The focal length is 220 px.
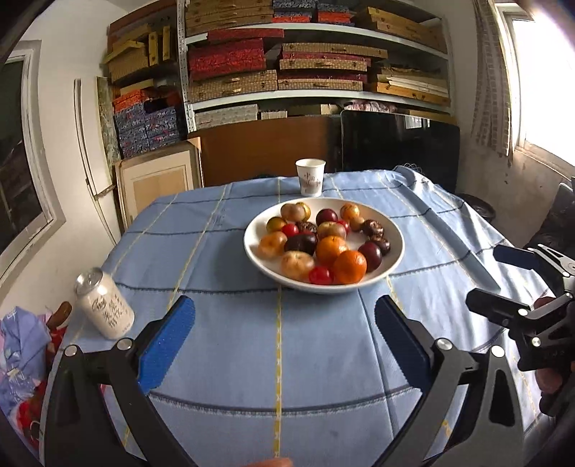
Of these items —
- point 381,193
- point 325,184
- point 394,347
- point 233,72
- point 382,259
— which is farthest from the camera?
point 233,72

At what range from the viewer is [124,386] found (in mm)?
41

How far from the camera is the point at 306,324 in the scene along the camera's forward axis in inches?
9.75

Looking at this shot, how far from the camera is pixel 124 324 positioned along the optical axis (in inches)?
8.80

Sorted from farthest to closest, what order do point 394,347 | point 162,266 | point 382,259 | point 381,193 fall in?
1. point 381,193
2. point 162,266
3. point 382,259
4. point 394,347

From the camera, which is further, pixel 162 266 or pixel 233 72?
pixel 233 72

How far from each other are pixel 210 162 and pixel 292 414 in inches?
53.06

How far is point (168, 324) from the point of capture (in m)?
0.081

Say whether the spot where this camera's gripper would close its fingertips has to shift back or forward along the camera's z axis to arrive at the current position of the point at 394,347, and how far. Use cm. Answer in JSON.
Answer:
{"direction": "back", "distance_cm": 5.0}

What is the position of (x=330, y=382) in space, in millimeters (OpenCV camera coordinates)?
(46, 145, 183)

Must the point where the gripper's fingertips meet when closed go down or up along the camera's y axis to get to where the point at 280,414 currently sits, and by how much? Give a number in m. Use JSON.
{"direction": "down", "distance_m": 0.132}

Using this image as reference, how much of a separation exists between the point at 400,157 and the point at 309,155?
0.596 metres

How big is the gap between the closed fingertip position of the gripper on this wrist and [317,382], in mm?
128

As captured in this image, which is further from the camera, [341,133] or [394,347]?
[341,133]

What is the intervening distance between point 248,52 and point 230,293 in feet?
4.058

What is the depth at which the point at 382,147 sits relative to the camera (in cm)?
118.9

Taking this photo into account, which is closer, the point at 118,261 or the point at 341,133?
the point at 118,261

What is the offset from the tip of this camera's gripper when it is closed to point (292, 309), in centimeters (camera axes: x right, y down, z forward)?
(1.0, 5.7, 13.8)

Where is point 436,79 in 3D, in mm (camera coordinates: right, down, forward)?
(1106, -1147, 1010)

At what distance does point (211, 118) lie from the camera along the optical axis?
46.41 inches

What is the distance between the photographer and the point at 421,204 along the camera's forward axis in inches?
18.32

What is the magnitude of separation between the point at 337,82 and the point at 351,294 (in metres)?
1.314

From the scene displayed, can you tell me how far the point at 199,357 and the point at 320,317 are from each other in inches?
6.01

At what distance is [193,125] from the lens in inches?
46.25

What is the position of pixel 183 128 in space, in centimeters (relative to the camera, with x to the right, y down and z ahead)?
(-66.1, -71.3, 121.3)

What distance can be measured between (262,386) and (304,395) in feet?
0.142

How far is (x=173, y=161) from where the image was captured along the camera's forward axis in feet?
3.868
